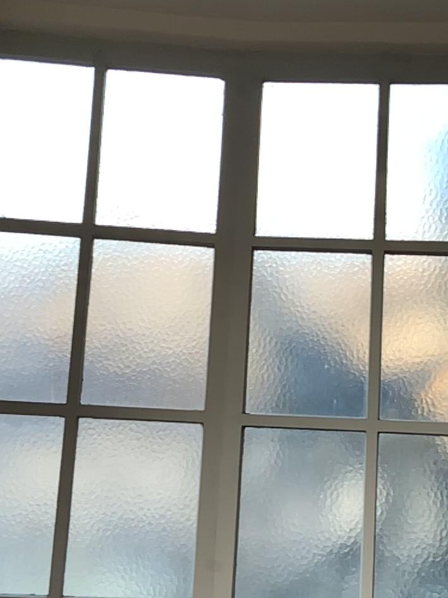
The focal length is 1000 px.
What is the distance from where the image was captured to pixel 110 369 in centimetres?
386

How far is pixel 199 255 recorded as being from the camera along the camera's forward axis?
3952 millimetres

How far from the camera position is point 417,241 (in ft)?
12.6

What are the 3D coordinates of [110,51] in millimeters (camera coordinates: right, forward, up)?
(-447, 4040, 977)

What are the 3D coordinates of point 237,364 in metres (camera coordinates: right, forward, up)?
(0.05, 3.86, -0.25)

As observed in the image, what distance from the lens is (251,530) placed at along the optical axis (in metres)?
3.73

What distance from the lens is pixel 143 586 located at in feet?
12.1

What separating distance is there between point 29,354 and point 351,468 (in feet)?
4.22

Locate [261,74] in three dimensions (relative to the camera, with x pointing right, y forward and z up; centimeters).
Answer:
(15, 403, 89)

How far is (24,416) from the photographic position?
3819mm

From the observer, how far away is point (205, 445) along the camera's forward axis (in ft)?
12.5

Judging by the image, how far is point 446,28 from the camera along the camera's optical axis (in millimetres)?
3788

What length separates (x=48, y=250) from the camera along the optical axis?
3.96 metres
